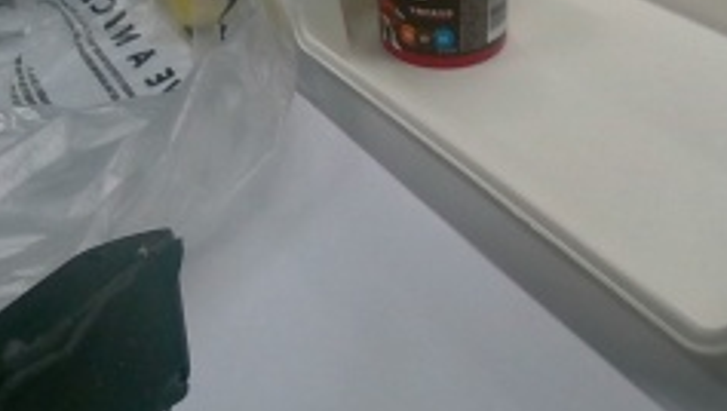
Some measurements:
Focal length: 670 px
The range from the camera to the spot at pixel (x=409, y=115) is 25.2 cm.
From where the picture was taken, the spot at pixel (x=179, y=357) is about 8.5 cm away.
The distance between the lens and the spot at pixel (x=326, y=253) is 24.1 cm.
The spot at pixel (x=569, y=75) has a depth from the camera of 31.1 cm.
